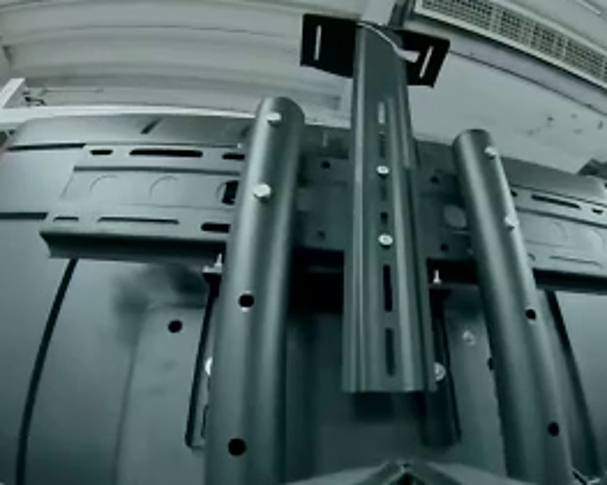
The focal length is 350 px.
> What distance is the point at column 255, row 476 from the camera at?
roughly 17.0 cm
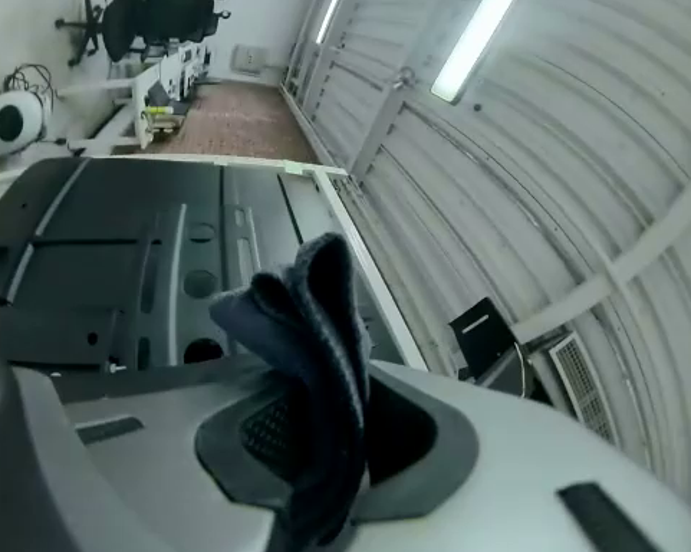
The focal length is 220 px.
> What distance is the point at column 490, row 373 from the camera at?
roughly 24.1 cm
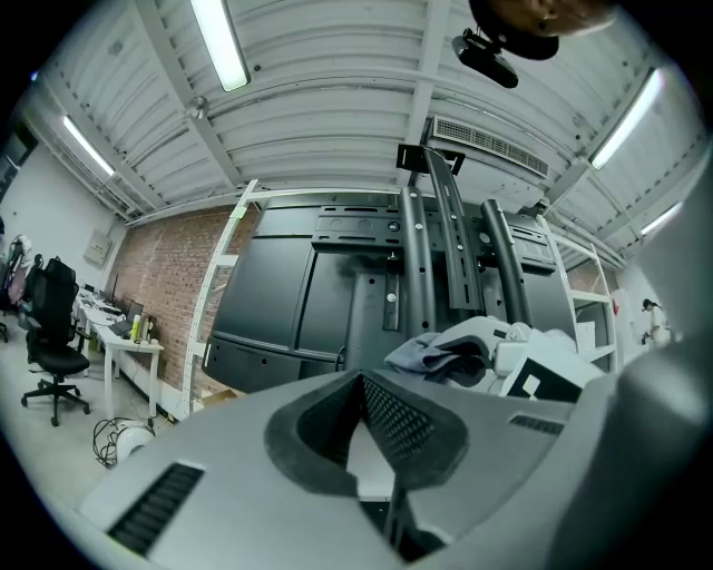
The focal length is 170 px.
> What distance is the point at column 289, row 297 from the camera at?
roughly 39.8 cm
